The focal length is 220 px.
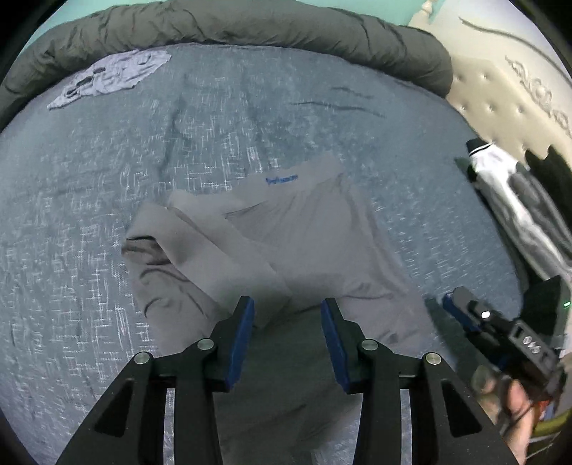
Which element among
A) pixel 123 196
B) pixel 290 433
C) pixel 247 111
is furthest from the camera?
pixel 247 111

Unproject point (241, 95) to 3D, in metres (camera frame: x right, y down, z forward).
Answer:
(-0.070, -0.230, 0.280)

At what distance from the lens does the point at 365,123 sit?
326mm

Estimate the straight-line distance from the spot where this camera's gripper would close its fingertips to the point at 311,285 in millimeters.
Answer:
48

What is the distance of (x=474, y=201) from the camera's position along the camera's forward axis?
1.084ft

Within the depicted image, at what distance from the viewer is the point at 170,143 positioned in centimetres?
20.4

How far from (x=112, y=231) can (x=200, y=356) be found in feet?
0.502

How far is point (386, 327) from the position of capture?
0.177m

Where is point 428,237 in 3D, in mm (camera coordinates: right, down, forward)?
(182, -8, 241)

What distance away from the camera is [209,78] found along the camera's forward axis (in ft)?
0.967

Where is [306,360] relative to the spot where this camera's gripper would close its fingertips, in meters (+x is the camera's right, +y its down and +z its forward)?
(0.015, 0.052, 0.018)

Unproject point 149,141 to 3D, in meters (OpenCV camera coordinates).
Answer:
(-0.160, -0.119, 0.200)

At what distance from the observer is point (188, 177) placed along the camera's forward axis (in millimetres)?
190

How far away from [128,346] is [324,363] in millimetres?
148

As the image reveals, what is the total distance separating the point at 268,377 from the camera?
0.136 meters

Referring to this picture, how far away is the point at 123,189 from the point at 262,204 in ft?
0.464

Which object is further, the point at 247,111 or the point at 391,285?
the point at 247,111

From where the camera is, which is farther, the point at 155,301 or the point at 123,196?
the point at 123,196

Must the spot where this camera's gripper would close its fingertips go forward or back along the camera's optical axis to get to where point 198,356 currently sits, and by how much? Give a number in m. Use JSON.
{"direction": "back", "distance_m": 0.062}

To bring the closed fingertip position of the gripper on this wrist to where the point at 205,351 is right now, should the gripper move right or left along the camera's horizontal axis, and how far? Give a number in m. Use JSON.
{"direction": "left", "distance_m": 0.030}

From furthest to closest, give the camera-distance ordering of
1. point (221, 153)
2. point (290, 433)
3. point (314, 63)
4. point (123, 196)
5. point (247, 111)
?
point (314, 63) → point (247, 111) → point (221, 153) → point (123, 196) → point (290, 433)

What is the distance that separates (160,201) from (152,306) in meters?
0.093

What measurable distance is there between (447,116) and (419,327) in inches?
29.69

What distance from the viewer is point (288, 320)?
157mm

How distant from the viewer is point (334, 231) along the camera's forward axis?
20.3cm

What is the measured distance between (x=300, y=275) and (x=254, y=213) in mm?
66

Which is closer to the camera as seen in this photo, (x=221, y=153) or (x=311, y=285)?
(x=311, y=285)
